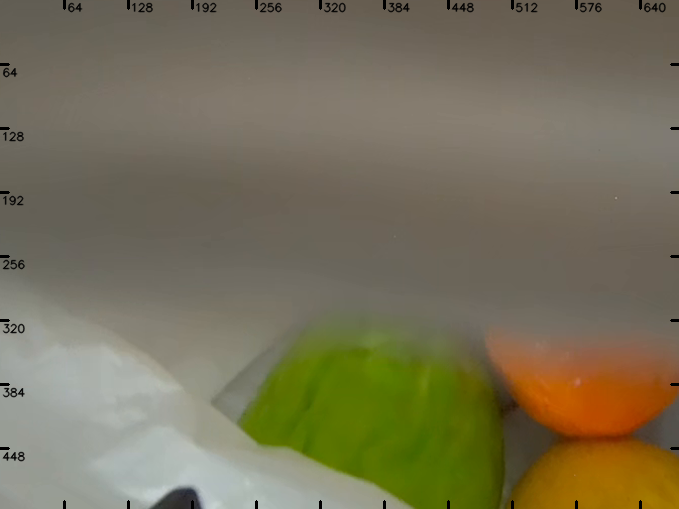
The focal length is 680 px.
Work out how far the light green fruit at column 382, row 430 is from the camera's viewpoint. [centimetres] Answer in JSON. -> {"result_cm": 22.3}
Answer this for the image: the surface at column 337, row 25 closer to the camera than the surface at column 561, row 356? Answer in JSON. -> {"result": false}
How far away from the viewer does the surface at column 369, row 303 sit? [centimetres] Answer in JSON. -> {"result_cm": 24.8}
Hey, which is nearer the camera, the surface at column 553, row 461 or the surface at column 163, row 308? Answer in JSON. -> {"result": "surface at column 553, row 461"}
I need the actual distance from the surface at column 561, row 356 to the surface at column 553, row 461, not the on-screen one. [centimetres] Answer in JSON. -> {"result_cm": 2.9}
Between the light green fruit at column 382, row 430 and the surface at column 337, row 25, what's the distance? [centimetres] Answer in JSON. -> {"result_cm": 13.9}
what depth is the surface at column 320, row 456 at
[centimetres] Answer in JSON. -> {"result_cm": 22.7}
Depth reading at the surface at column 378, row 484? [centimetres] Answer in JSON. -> {"result_cm": 22.1}
